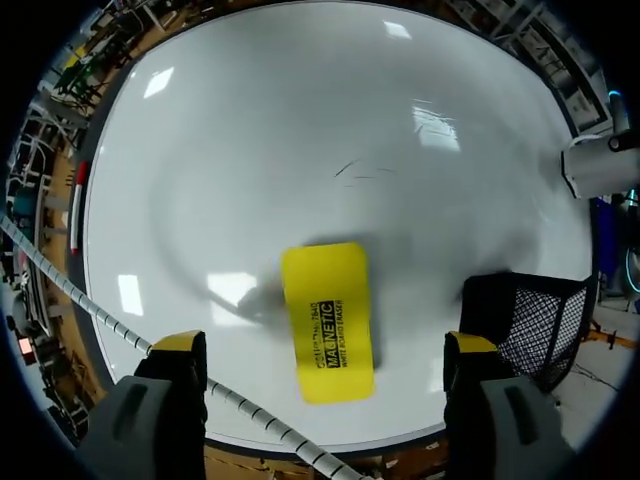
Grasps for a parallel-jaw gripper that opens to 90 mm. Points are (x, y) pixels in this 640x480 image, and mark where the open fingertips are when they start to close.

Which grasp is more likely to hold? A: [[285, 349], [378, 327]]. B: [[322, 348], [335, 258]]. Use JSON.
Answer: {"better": "A", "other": "too_narrow"}

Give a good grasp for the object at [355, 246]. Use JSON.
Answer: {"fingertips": [[280, 329], [381, 318]]}

